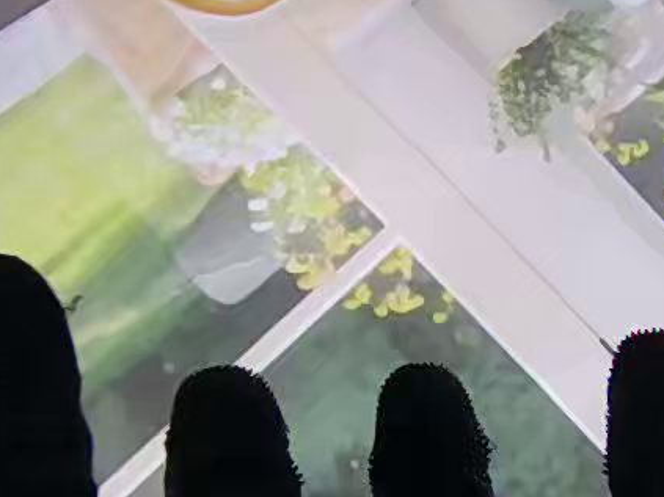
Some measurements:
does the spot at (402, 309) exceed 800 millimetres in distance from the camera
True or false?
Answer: False
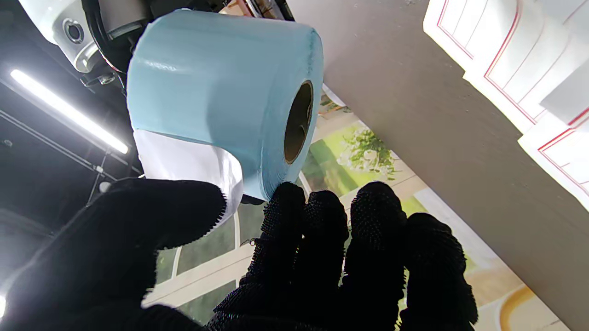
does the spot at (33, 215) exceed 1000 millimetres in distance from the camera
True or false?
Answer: True
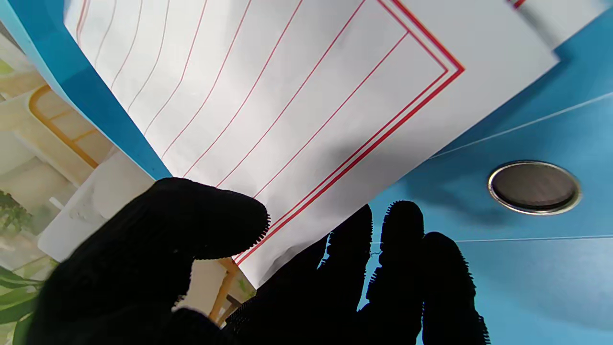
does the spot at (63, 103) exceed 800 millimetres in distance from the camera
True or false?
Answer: False
